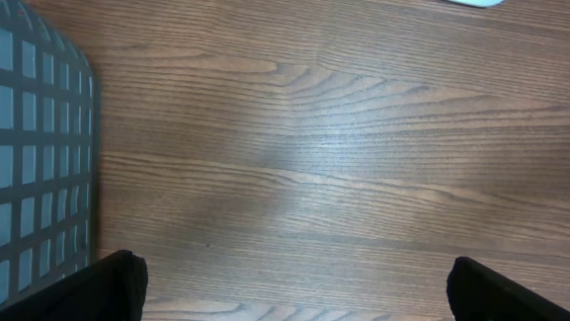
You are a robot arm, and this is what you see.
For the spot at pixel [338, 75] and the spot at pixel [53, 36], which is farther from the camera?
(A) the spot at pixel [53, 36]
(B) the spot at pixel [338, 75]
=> B
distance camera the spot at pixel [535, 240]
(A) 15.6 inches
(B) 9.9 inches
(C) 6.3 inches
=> A
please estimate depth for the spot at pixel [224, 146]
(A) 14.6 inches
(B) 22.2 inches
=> A
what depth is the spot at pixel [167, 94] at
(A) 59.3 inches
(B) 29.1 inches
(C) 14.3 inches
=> C
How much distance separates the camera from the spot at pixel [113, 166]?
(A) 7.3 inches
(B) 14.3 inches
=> B
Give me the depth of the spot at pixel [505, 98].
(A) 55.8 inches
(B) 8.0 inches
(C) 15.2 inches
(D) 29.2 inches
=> C
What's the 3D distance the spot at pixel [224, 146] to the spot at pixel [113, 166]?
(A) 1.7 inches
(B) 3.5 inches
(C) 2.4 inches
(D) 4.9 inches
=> D
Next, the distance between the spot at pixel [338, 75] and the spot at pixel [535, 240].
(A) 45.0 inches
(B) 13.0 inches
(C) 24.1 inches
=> B
